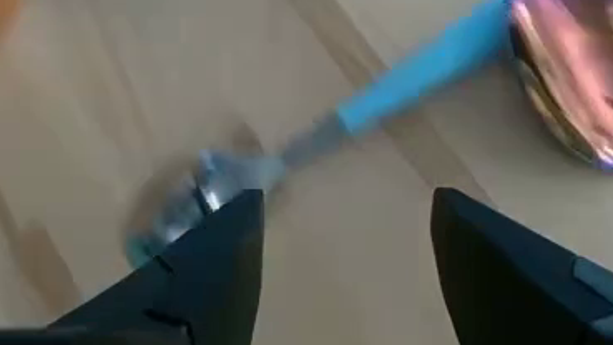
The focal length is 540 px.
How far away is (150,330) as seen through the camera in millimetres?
57

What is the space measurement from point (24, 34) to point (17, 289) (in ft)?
0.267

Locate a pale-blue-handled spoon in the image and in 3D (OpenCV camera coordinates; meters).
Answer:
[329,138], at (0.007, -0.010, 0.162)

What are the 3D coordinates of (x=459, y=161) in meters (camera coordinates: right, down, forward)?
(0.045, -0.003, 0.158)

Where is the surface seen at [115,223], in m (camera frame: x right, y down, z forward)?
(-0.056, 0.015, 0.161)

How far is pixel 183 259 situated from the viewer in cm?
7.4

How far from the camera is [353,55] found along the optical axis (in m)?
0.167

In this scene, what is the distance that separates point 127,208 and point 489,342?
11.2 centimetres

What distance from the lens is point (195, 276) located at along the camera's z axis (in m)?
0.070

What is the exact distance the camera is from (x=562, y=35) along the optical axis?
0.145 metres

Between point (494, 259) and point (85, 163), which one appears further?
point (85, 163)

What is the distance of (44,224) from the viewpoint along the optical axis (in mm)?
162

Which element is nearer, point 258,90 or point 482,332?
point 482,332

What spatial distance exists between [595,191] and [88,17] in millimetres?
166

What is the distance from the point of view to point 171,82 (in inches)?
6.63

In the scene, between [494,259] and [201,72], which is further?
[201,72]

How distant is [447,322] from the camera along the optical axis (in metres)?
0.150

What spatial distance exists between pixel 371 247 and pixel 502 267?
0.077 metres
